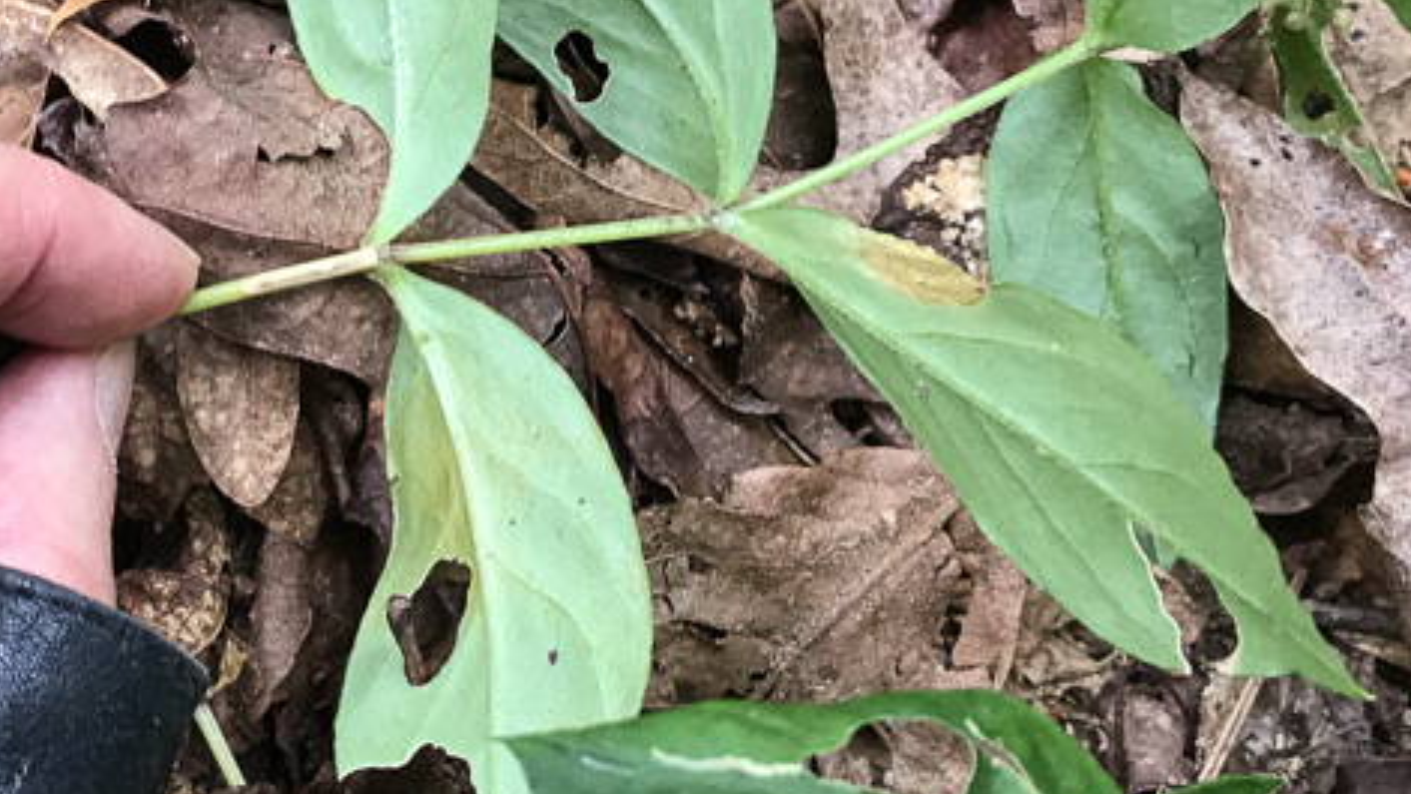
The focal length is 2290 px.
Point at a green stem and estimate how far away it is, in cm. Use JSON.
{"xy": [630, 226], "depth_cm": 21.3}
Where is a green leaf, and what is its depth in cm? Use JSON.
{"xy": [510, 633], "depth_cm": 20.4}
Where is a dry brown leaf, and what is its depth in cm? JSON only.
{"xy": [1370, 328], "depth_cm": 23.7}
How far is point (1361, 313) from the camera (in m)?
0.237
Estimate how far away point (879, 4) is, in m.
0.244
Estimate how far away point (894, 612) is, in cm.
23.7
